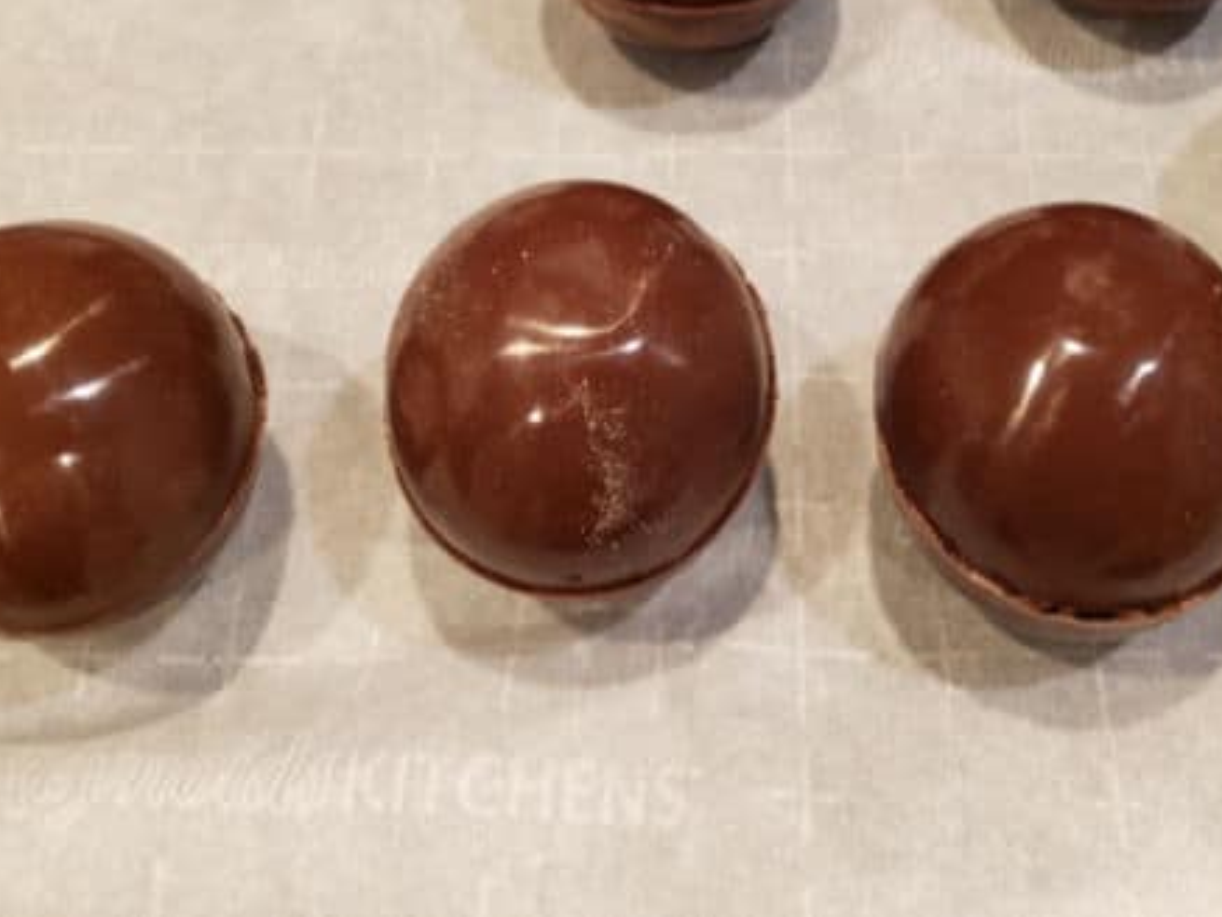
Input: Along the viewing direction, how far away is the chocolate sphere at 1080,417?
Output: ~13 inches
